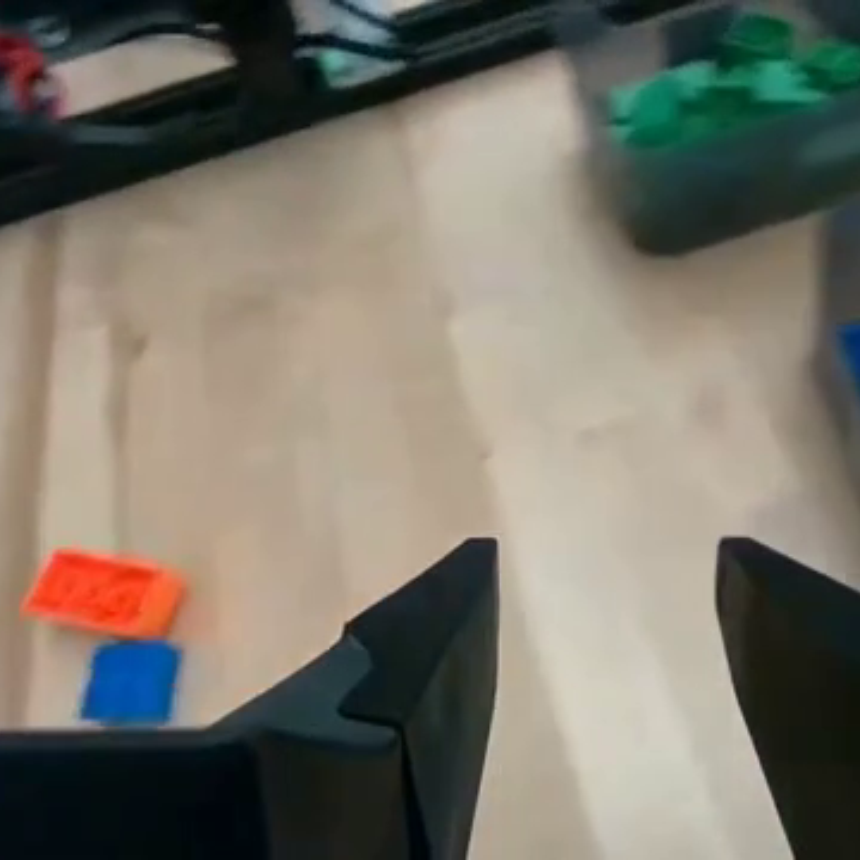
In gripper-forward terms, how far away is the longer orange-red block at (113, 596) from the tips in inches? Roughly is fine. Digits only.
8
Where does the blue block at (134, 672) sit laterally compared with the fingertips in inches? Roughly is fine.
left: 8
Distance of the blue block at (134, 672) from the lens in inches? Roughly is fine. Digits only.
13
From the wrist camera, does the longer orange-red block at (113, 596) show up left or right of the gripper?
left
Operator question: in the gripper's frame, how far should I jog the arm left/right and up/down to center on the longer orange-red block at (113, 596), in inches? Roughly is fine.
left: 8; down: 5
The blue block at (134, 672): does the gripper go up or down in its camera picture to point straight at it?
down
